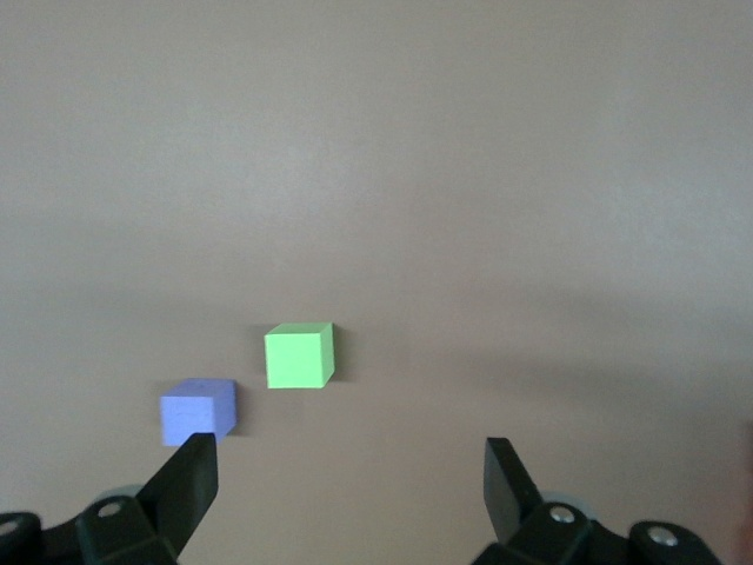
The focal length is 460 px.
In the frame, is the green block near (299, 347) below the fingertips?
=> No.
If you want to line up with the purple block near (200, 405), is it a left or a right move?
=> Should be left.
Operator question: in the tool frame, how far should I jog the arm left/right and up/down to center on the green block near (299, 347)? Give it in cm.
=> Shift 7.7 cm left and 3.1 cm down.
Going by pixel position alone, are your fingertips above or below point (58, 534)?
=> In the photo, the fingertips are above point (58, 534).
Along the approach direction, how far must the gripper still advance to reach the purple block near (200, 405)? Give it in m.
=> About 0.340 m.
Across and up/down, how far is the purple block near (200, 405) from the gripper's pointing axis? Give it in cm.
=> Go 19.3 cm left and 10.1 cm down.
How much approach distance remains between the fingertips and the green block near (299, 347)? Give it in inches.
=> Something like 12.7 in.
